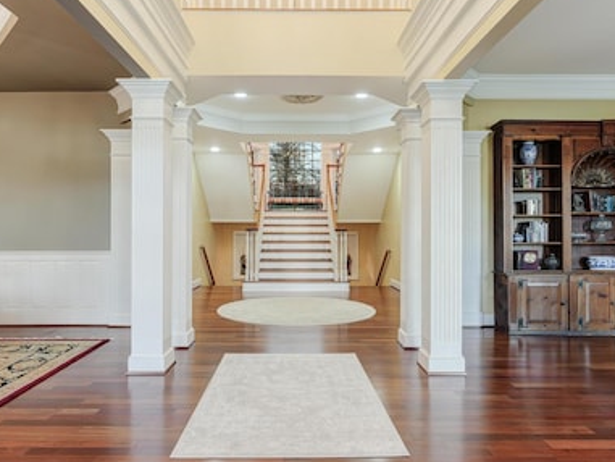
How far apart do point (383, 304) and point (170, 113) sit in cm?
466

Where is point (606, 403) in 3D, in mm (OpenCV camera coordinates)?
(2041, 1179, 3182)

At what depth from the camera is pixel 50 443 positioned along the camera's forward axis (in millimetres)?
2479

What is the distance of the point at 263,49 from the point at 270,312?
362 centimetres

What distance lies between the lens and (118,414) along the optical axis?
2909mm

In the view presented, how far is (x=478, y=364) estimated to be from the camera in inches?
163

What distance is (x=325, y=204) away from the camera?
11.9m

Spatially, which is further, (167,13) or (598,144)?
(598,144)

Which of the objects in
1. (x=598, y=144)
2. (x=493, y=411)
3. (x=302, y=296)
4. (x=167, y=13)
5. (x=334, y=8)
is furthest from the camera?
(x=302, y=296)

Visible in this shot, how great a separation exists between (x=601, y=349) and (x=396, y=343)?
200 cm

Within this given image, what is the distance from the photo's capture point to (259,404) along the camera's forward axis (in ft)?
10.1

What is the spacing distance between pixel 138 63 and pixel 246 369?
255 cm

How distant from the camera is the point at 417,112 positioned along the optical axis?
468 centimetres

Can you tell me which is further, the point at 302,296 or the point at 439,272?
the point at 302,296

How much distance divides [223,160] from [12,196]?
13.9 feet

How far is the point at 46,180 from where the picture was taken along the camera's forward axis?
5.62 metres

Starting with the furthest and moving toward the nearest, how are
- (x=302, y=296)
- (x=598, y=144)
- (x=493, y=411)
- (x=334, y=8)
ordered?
(x=302, y=296), (x=598, y=144), (x=334, y=8), (x=493, y=411)

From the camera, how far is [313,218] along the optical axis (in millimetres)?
11251

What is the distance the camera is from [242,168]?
30.9ft

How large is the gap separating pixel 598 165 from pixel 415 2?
128 inches

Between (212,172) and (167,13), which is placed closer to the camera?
(167,13)

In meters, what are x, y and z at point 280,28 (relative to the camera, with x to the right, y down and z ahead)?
(-0.26, -1.86, 4.32)

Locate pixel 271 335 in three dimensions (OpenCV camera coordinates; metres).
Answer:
(-0.40, 1.17, 5.16)
